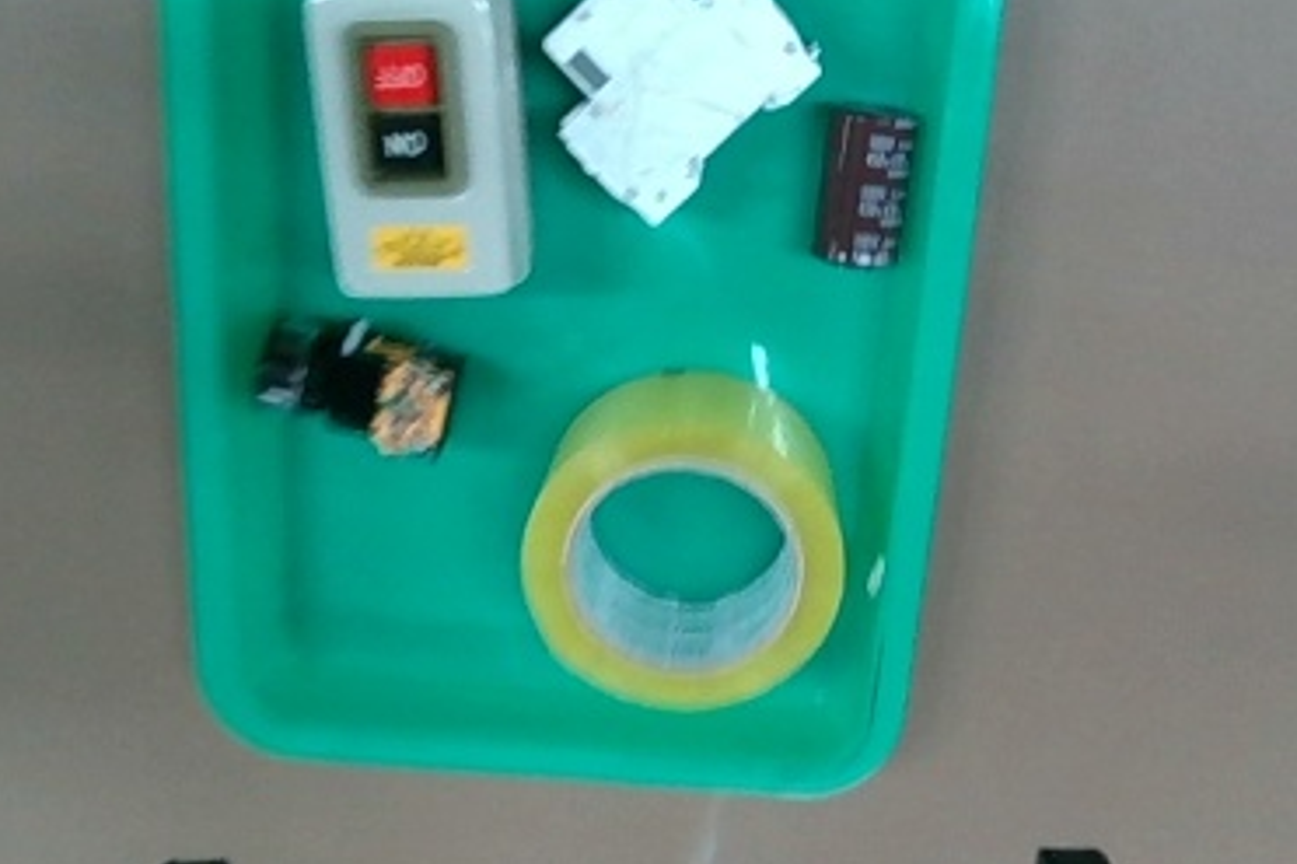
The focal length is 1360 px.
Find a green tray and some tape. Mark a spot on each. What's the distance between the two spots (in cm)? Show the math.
Green tray: pixel (354, 582), depth ≈ 52.3 cm
Tape: pixel (651, 648), depth ≈ 49.0 cm
Difference in the image plane ≈ 11.8 cm
Depth difference = 52.3 − 49.0 = 3.3 cm
Total distance = √(difference in the image plane² + depth difference²) = √(11.8² + 3.3²) = 12.3 cm
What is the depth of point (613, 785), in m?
0.557
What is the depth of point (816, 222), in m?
0.466
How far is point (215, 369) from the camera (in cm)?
46.3
